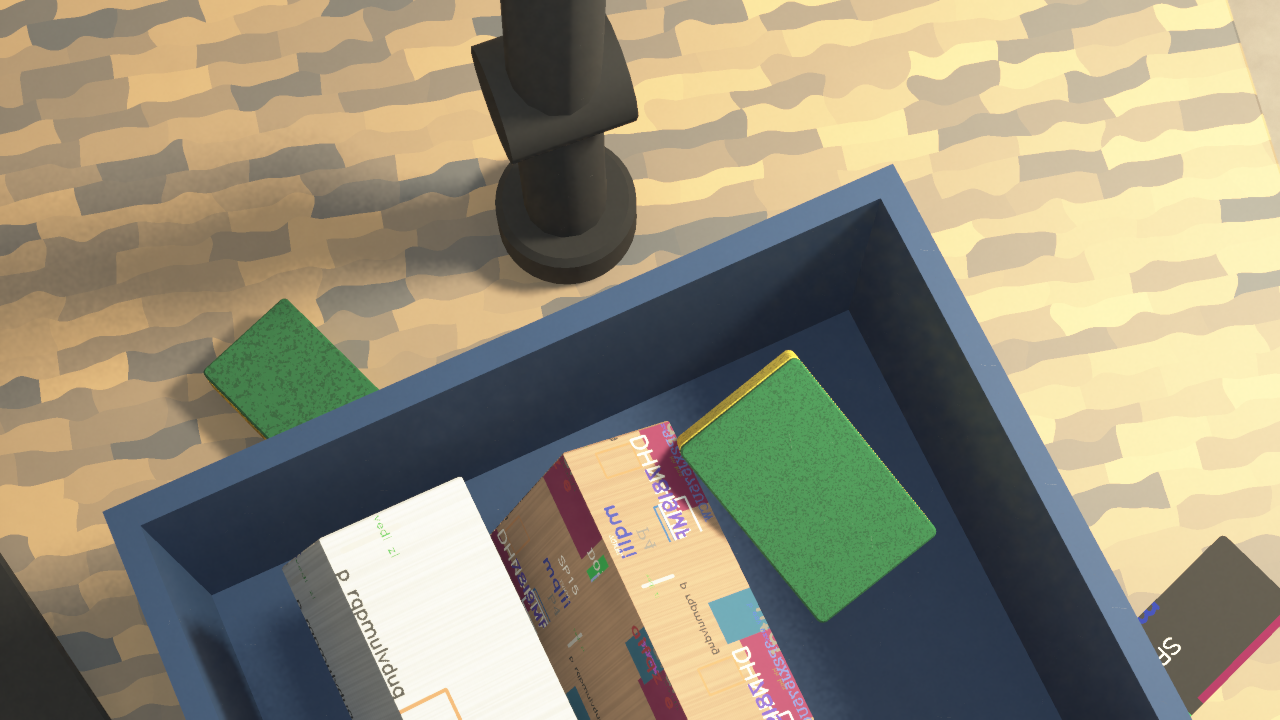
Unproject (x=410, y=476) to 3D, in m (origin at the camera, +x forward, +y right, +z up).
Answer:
(1.090, -0.116, -0.059)

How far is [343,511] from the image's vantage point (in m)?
1.09

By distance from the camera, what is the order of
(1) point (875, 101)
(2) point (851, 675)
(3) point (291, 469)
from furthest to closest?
1. (1) point (875, 101)
2. (2) point (851, 675)
3. (3) point (291, 469)

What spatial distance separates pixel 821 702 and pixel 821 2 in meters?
0.40

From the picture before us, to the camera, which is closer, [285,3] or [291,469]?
[291,469]

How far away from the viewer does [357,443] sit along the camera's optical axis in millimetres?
1000

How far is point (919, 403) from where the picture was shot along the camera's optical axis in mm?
1111

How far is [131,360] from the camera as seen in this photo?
116.9 cm

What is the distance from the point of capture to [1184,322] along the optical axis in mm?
1174

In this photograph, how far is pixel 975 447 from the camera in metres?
1.04

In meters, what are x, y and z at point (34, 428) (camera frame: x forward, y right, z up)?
(1.158, -0.326, -0.037)

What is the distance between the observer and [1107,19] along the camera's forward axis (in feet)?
4.03

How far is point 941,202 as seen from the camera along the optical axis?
1.20m

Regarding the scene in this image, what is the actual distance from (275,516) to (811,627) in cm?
28.4

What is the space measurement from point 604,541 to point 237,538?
0.20 m

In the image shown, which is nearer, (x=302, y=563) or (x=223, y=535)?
(x=302, y=563)

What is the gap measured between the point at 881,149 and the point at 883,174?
190 millimetres
